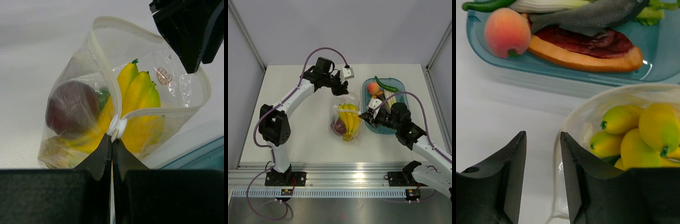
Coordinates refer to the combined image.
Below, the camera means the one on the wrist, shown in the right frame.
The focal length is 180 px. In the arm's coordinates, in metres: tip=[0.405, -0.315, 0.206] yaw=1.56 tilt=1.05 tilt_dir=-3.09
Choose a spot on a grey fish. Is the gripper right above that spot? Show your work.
Grey fish: pixel (598, 16)
Spot straight below the gripper: (557, 143)
Offset right in the image: about 0.073 m
Offset up in the image: about 0.211 m
Image right, in the arm's axes = (cos(yaw), sin(yaw)) = (cos(1.56), sin(1.56)) = (0.011, 1.000)
Image up, in the arm's axes = (-sin(yaw), cos(yaw)) = (-1.000, 0.011)
Move = offset right * image right + offset up * image up = 0.073 * (0.011, 1.000) + 0.211 * (-1.000, 0.011) = (-0.210, 0.075) m
Goal = tip + move = (0.405, -0.315) + (-0.210, 0.075) = (0.195, -0.240) m
Length of the move = sqrt((-0.210)^2 + 0.075^2) = 0.223 m
Lined up (within 0.02 m)? 0.223 >= 0.02, so no
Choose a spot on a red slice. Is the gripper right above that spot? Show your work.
Red slice: pixel (584, 42)
Spot straight below the gripper: (557, 143)
Offset right in the image: about 0.050 m
Offset up in the image: about 0.180 m
Image right, in the arm's axes = (cos(yaw), sin(yaw)) = (cos(1.56), sin(1.56)) = (0.011, 1.000)
Image up, in the arm's axes = (-sin(yaw), cos(yaw)) = (-1.000, 0.011)
Move = offset right * image right + offset up * image up = 0.050 * (0.011, 1.000) + 0.180 * (-1.000, 0.011) = (-0.179, 0.052) m
Goal = tip + move = (0.405, -0.315) + (-0.179, 0.052) = (0.226, -0.263) m
Length of the move = sqrt((-0.179)^2 + 0.052^2) = 0.186 m
Lined up (within 0.02 m)? 0.186 >= 0.02, so no
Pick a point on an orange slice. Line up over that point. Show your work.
Orange slice: pixel (584, 59)
Spot straight below the gripper: (557, 143)
Offset right in the image: about 0.049 m
Offset up in the image: about 0.144 m
Image right, in the arm's axes = (cos(yaw), sin(yaw)) = (cos(1.56), sin(1.56)) = (0.011, 1.000)
Image up, in the arm's axes = (-sin(yaw), cos(yaw)) = (-1.000, 0.011)
Move = offset right * image right + offset up * image up = 0.049 * (0.011, 1.000) + 0.144 * (-1.000, 0.011) = (-0.143, 0.051) m
Goal = tip + move = (0.405, -0.315) + (-0.143, 0.051) = (0.262, -0.264) m
Length of the move = sqrt((-0.143)^2 + 0.051^2) = 0.152 m
Lined up before the move (within 0.02 m)? 0.152 >= 0.02, so no
